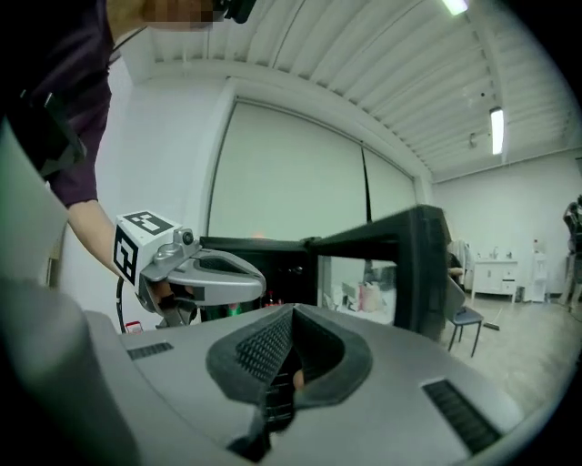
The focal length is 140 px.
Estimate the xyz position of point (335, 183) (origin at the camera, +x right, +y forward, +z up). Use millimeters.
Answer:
(465, 1478, 586)

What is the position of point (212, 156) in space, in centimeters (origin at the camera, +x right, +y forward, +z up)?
(-60.6, 85.1, 58.4)

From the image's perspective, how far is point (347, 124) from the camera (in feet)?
4.858

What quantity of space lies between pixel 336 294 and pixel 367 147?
216.5 cm

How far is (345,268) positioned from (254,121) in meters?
1.829

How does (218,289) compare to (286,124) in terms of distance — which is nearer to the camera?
(218,289)

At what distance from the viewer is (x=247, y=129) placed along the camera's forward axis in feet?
3.646

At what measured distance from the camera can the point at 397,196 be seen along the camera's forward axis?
6.832 ft

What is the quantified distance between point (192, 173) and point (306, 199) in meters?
0.982

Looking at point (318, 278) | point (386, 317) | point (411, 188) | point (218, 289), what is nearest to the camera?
point (218, 289)

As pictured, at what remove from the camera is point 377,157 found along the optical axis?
192.4 cm

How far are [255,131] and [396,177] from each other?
2487mm

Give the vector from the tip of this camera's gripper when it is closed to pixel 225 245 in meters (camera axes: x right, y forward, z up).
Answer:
(-0.205, 0.296, 0.021)

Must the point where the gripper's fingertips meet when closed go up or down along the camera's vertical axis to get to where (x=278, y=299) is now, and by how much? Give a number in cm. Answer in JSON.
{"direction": "down", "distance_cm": 27.4}

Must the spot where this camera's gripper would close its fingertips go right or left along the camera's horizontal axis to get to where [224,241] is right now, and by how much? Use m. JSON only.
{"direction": "left", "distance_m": 0.212}

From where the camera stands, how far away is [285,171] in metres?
1.240

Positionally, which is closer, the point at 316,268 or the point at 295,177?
the point at 316,268

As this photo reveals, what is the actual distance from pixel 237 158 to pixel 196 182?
0.462m

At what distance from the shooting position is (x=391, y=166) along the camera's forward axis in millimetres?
2098

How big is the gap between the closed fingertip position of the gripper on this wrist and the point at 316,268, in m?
0.335

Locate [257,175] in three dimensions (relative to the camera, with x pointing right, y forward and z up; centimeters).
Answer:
(-31.7, 112.3, 52.0)

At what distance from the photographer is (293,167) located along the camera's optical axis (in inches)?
50.23

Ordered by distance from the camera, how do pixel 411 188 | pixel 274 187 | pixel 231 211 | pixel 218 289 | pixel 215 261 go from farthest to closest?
1. pixel 411 188
2. pixel 274 187
3. pixel 231 211
4. pixel 215 261
5. pixel 218 289

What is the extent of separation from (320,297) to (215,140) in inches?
47.91

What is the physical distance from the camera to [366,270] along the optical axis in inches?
63.61

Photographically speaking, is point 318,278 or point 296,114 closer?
point 318,278

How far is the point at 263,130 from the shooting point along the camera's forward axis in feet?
3.851
